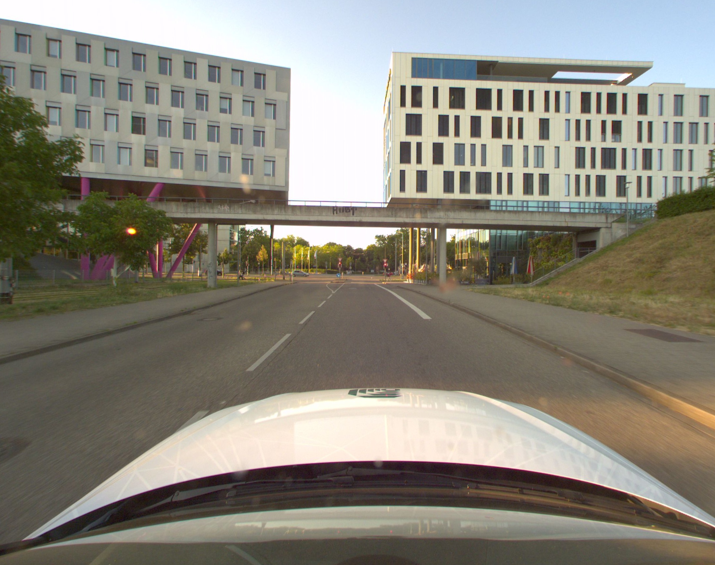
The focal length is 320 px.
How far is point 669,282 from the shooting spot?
50.6 ft

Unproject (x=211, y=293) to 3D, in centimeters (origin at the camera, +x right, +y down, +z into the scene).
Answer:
(-941, 69, 2106)

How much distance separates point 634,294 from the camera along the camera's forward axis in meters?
13.2

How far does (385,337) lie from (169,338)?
16.4ft

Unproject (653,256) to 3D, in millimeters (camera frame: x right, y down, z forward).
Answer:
(18249, -1614, 18764)

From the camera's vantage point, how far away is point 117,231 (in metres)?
16.6

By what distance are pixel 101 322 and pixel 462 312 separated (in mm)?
11056

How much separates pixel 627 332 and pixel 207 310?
1363 cm

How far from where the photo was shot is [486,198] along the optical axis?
3813 centimetres

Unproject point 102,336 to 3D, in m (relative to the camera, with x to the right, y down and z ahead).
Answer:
(-6.13, 1.28, 8.00)

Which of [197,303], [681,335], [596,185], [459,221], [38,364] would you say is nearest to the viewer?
[38,364]

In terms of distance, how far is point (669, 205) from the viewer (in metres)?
23.0

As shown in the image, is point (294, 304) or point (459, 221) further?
point (459, 221)

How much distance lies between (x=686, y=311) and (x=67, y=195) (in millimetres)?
23151

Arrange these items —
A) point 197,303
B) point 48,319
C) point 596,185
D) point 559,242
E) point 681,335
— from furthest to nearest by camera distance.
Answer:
1. point 596,185
2. point 559,242
3. point 197,303
4. point 48,319
5. point 681,335

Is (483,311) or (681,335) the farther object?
(483,311)

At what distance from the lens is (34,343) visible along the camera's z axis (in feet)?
22.7

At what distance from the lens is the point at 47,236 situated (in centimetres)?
1252

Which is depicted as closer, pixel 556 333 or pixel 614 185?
pixel 556 333

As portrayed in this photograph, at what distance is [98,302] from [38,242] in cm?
305

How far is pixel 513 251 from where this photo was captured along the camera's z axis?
38.5 meters

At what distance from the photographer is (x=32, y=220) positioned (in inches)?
429

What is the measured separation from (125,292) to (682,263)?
30.6m
